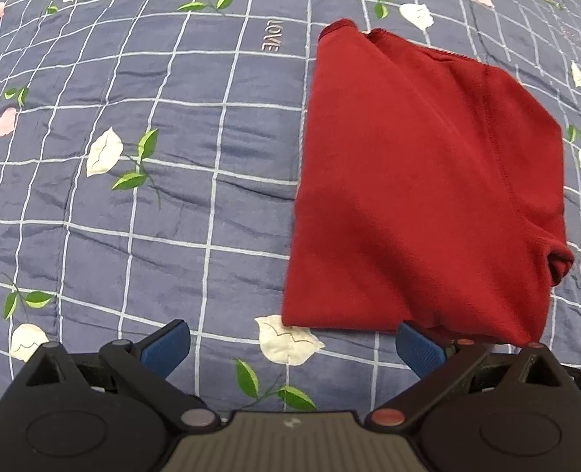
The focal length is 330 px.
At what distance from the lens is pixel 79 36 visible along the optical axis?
290 millimetres

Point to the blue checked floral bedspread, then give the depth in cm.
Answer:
(160, 161), 25.4 cm

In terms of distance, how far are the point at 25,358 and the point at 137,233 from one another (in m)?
0.173

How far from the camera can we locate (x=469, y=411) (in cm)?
5.5

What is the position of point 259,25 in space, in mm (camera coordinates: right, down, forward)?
(-33, -224, 291)

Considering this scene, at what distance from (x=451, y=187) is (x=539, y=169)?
0.353 feet

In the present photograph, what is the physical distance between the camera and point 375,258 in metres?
0.199

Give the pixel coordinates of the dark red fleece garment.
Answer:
(417, 188)

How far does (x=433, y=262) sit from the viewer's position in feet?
0.621

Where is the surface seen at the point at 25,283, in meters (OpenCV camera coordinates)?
(-0.251, 0.043, 0.228)

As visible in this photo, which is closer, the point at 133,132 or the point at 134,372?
the point at 134,372

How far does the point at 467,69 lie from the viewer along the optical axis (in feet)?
0.733

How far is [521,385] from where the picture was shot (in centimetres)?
5.9

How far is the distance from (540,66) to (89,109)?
55.9 cm

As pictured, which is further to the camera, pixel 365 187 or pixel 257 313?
pixel 257 313

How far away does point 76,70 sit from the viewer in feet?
0.912

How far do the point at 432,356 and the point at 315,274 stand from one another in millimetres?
126

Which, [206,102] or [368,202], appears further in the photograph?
[206,102]

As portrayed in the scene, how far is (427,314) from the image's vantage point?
19.3cm
